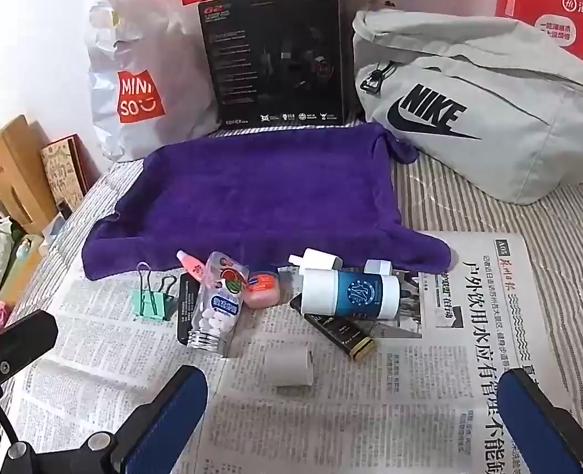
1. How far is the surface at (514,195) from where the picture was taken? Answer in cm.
33.7 centimetres.
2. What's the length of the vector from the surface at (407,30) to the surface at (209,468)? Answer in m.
0.499 metres.
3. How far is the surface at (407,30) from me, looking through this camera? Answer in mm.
361 millimetres.
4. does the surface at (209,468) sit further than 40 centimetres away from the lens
No.
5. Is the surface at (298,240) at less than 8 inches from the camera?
No.
